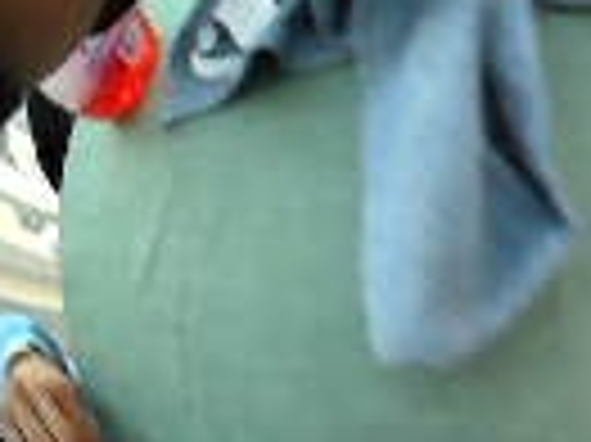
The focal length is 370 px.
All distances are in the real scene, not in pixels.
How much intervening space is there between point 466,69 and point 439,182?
0.049 metres

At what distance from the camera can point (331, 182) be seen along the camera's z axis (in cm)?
17.7

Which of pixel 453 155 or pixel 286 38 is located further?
pixel 286 38

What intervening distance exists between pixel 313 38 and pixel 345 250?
12.1 centimetres

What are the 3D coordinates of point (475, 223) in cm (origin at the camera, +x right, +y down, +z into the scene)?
(6.4, 0.2, 12.4)

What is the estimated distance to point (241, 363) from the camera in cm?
19.0

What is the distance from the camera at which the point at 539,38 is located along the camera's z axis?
0.458ft

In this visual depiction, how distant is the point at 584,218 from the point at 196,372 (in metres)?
0.215

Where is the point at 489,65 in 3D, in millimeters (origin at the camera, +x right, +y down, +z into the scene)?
(77, -64, 128)

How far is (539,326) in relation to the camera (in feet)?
0.411

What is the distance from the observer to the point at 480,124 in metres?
0.130

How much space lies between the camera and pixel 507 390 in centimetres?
12.9

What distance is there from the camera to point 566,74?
5.15 inches

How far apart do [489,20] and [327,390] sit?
184 mm

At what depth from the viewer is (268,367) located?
18.2 centimetres

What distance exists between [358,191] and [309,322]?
0.213 ft

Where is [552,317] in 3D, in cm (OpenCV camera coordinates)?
(9.8, 4.5, 12.3)

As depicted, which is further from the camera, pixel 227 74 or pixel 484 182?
pixel 227 74

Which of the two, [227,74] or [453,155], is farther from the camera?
[227,74]

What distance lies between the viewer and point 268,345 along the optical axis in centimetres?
18.3

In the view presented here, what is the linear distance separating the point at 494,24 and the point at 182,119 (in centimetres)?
20.4
